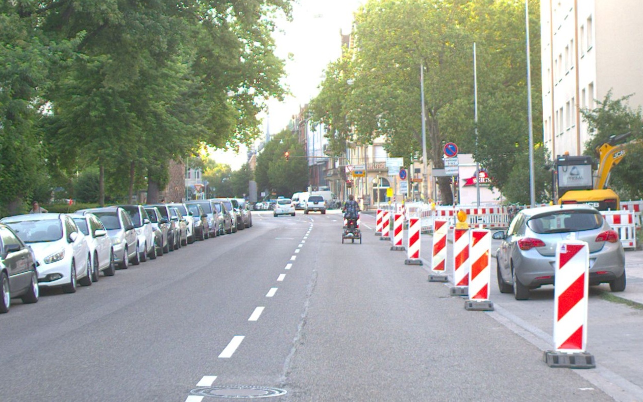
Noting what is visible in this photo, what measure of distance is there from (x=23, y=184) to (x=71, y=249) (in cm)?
2463

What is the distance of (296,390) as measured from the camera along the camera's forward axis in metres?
14.4

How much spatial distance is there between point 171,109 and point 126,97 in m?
2.50

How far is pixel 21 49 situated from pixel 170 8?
20.3ft

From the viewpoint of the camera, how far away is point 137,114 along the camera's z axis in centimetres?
7253

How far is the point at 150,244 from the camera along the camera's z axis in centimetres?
4438

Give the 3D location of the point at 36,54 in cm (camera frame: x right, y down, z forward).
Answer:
(-764, -390, 4712)

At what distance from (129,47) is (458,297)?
32509 mm

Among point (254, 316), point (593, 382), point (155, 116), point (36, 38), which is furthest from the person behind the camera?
point (155, 116)

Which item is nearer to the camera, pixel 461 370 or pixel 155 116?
pixel 461 370

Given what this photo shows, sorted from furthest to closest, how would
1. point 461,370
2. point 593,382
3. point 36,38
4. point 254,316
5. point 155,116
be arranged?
point 155,116 > point 36,38 > point 254,316 > point 461,370 > point 593,382

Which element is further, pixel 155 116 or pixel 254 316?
pixel 155 116

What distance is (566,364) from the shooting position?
16.5 m

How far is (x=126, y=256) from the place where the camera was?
3856 cm

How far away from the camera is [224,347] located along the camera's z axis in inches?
726

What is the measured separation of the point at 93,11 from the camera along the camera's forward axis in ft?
186

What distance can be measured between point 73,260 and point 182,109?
43441 millimetres

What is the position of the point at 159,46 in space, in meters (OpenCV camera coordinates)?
(-5.52, -5.26, 60.04)

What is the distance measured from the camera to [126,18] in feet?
174

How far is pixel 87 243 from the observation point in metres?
32.2

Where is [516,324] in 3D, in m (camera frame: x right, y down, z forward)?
(2.51, 1.58, 22.50)

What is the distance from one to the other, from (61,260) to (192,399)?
17.9 meters
